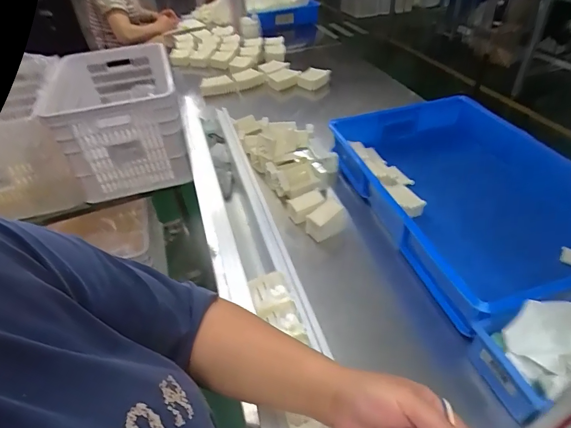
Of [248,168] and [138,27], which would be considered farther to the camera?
[138,27]

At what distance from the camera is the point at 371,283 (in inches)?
27.59

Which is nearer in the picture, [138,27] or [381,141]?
[381,141]

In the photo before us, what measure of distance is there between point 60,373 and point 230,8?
89.75 inches

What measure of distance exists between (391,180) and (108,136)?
811 mm

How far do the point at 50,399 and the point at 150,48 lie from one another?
4.738ft

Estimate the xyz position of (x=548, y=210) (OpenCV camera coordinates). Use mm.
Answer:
(674, -9, 934)

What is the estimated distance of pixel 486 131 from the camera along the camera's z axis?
98.3cm

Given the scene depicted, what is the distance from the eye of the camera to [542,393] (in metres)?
0.44

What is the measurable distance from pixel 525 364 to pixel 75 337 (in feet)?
1.69

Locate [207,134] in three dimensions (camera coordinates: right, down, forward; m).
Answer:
(-0.197, -0.202, 0.923)

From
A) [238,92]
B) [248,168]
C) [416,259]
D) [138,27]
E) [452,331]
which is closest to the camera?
[452,331]

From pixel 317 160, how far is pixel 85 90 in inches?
40.91

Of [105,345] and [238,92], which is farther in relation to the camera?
[238,92]

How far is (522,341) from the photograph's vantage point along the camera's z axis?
0.47 m

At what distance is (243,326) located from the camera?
0.36 m

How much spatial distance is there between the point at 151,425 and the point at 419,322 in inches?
20.08

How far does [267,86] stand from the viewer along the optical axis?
1426mm

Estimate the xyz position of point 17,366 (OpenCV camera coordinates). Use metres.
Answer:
(-0.139, 0.079, 0.189)

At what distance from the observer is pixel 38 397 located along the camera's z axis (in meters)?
0.19

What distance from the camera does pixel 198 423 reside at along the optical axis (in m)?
0.27

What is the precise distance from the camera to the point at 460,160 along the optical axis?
1045 mm

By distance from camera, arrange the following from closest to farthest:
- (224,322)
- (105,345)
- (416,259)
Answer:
(105,345)
(224,322)
(416,259)
